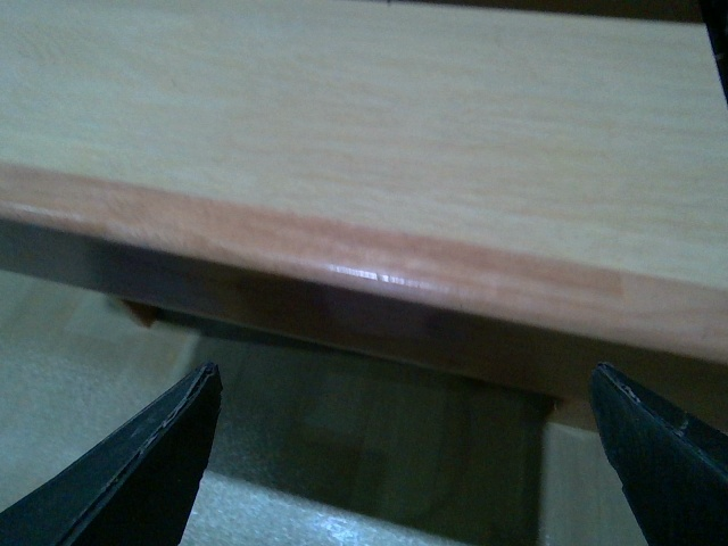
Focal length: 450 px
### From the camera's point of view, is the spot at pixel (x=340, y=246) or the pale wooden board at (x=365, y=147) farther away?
the pale wooden board at (x=365, y=147)

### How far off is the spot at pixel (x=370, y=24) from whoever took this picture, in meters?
approx. 0.228 meters

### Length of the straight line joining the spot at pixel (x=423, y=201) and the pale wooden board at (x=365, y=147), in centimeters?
approx. 3.7 centimeters

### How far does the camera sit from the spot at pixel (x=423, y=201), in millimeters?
approx. 163 millimeters

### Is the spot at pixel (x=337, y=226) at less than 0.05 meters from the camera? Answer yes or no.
no

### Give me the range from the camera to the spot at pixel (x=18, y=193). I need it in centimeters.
approx. 13.9 centimeters

